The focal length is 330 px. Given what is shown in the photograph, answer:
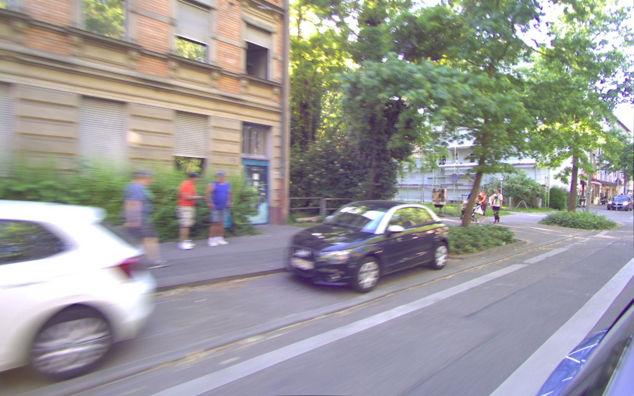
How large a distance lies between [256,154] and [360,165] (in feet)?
18.3

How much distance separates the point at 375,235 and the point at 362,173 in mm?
10073

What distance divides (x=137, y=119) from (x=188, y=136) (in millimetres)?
1528

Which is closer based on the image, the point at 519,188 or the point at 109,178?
the point at 109,178

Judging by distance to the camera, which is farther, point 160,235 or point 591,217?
point 591,217

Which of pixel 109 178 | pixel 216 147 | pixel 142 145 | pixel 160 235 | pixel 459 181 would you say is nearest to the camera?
pixel 109 178

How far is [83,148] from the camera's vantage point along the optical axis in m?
8.55

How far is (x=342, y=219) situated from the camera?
656 centimetres

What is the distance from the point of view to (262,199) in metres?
12.1

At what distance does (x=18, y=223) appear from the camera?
2743 mm

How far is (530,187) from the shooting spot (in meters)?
27.1

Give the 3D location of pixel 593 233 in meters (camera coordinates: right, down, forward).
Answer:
(12.12, 1.62, 14.15)

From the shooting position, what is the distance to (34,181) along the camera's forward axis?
265 inches

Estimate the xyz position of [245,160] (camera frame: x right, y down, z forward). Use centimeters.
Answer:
(-239, -115, 1160)

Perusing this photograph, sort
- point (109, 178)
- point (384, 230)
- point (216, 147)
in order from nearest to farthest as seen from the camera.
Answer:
point (384, 230), point (109, 178), point (216, 147)

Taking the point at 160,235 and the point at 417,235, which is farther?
the point at 160,235

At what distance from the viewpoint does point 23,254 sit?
275 cm

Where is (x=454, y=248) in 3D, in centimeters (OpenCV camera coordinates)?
(376, 140, 868)

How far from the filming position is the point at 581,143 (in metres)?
16.6

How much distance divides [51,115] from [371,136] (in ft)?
37.9

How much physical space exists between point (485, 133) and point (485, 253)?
388 centimetres

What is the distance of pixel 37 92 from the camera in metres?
7.73

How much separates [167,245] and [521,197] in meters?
30.3
